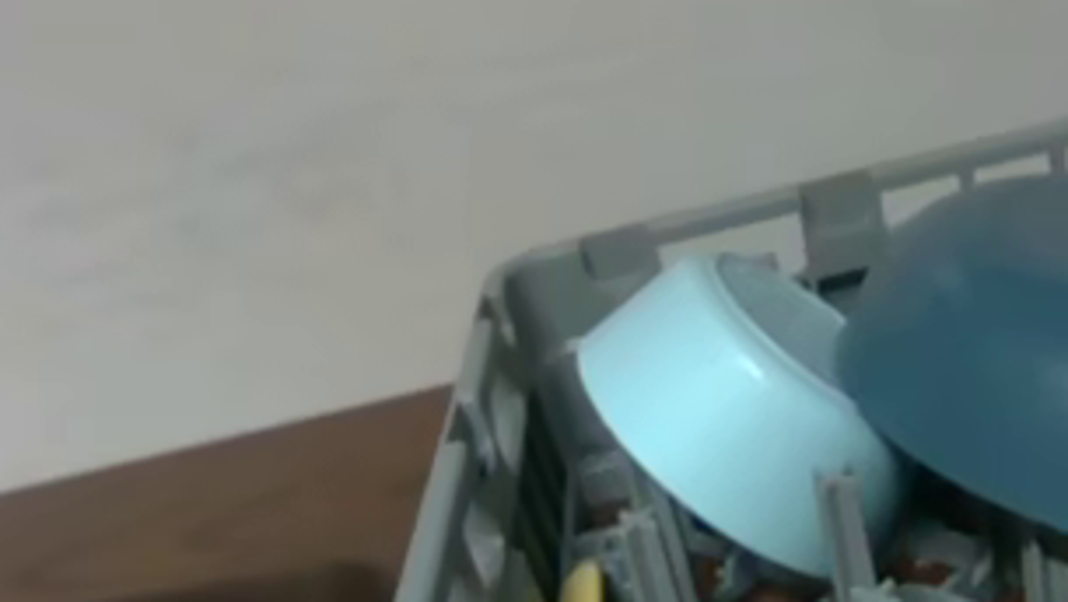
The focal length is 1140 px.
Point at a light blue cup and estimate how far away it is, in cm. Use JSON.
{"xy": [709, 362], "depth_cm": 33.2}
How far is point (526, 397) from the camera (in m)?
0.450
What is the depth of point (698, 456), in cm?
32.6
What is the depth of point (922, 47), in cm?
56.7
